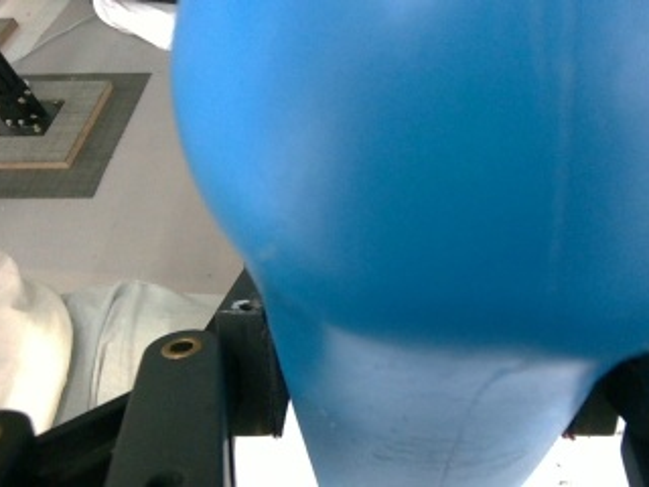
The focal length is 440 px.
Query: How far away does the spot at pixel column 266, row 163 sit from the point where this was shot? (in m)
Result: 0.043
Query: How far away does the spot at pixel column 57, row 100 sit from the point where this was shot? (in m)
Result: 1.486
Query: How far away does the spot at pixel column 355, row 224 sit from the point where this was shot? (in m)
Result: 0.042
